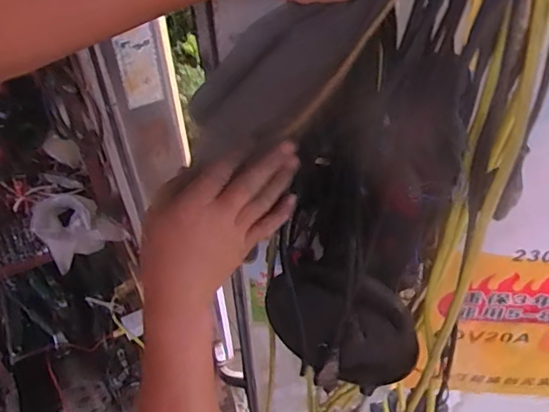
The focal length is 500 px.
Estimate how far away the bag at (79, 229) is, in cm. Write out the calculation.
Opposite edges: (56, 265), (123, 226)
Actual span ≈ 15.7 cm
Span in the image = √((123 − 56)² + (265 − 226)²) = 78 px
Distance = focal length × actual span ÷ span in the image = 500 × 15.7 ÷ 78 = 100.6 cm
